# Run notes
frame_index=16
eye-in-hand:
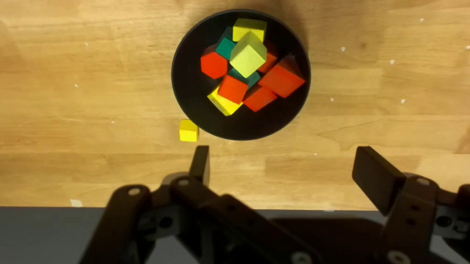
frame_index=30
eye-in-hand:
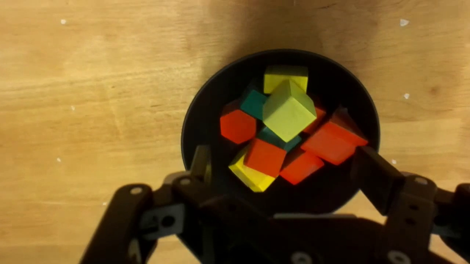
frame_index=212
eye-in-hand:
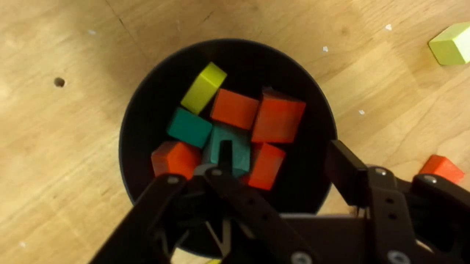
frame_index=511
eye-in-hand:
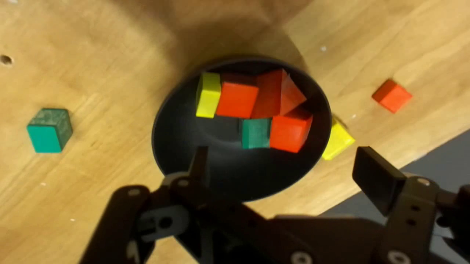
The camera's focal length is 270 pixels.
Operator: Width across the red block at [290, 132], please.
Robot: Approx. 0.038 meters
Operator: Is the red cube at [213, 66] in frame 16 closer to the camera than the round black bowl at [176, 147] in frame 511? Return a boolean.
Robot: False
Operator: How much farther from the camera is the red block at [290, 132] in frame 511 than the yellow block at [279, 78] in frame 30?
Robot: 0.039 meters
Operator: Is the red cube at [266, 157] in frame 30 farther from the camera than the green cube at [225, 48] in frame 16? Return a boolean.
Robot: False
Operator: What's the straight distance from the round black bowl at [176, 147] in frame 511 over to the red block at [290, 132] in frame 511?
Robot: Approx. 0.123 meters
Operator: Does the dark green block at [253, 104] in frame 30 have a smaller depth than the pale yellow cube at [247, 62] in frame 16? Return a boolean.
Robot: True
